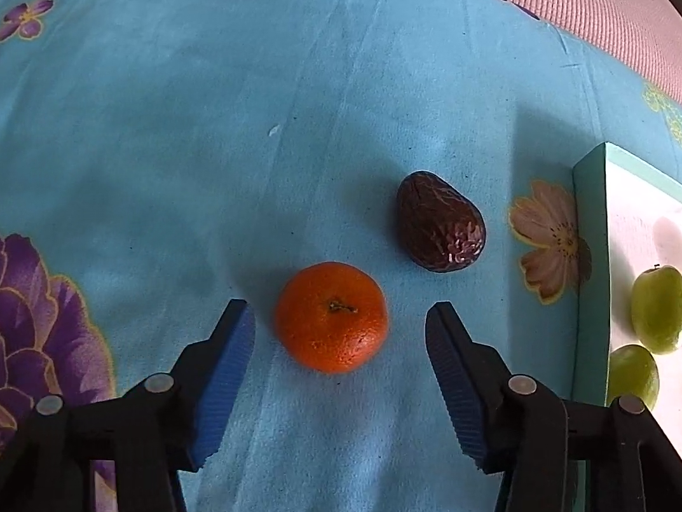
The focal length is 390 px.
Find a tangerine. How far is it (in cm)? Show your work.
Pixel: (331, 317)
Opposite edges: (284, 287), (379, 348)
Size in the image = sqrt((379 - 284)^2 + (348 - 287)^2) = 113 px
Physical size ≈ 3.8 cm
Distance from the camera = focal length * physical size / size in the image = 390 * 3.8 / 113 = 13.1 cm
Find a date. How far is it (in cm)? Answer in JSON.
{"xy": [440, 229], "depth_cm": 14.3}
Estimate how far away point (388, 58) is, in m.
0.205
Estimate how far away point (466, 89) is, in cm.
21.1
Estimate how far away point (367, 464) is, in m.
0.124
